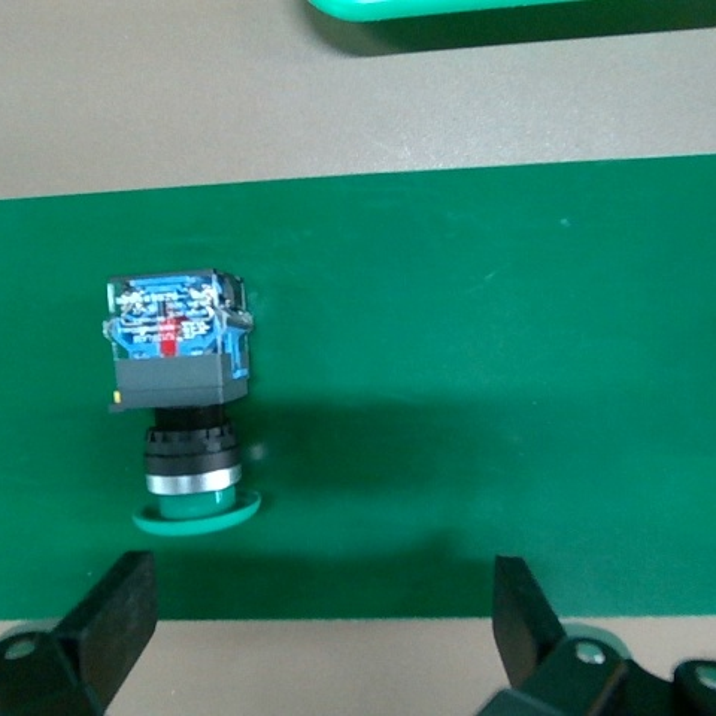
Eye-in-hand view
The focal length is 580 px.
[INFO] forward gap from the fingertips along the gripper's axis to the green-capped button at pixel column 178, row 388: 0.6 inches.
[INFO] the green-capped button at pixel column 178, row 388 lateral displacement from the jaws: Left 1.8 inches.
